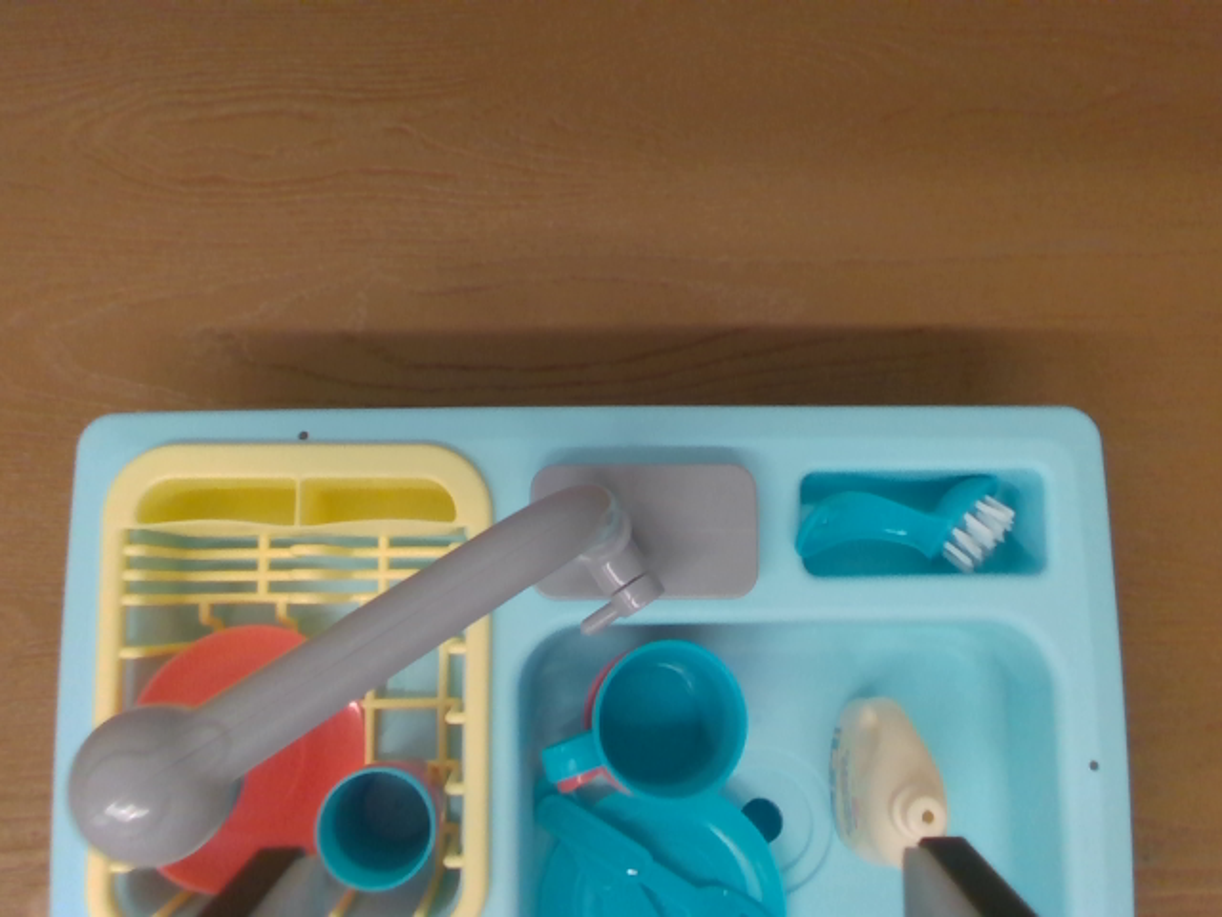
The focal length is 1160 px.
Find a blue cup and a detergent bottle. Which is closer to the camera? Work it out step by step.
Blue cup: at (669, 717), depth ~ 46.8 cm
Detergent bottle: at (886, 780), depth ~ 41.3 cm
Comparison: 41.3 < 46.8
Closer: detergent bottle
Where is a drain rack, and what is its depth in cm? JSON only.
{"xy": [134, 574], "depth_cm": 43.3}
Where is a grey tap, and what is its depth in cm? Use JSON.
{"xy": [363, 660], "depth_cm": 25.0}
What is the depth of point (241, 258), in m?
0.55
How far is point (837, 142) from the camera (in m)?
0.56
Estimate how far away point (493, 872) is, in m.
0.42
